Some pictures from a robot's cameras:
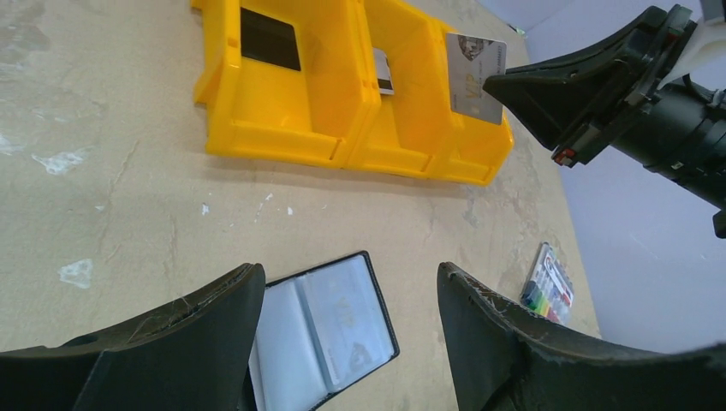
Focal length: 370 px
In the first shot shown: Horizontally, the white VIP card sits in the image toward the right.
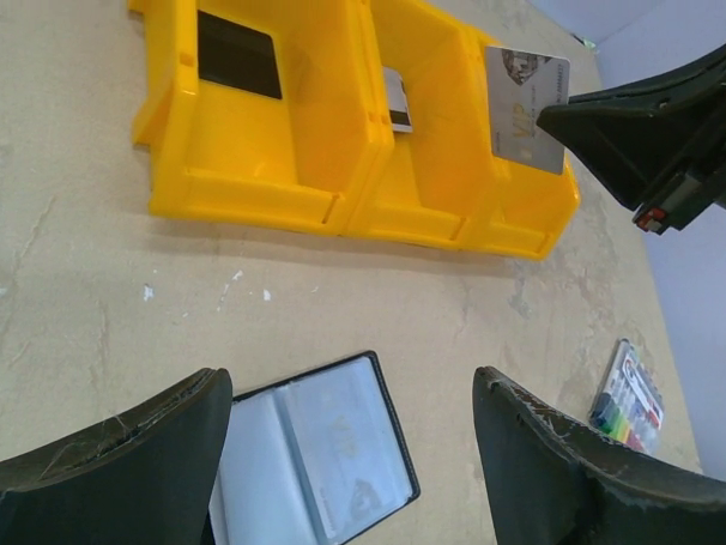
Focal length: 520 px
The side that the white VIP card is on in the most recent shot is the right.
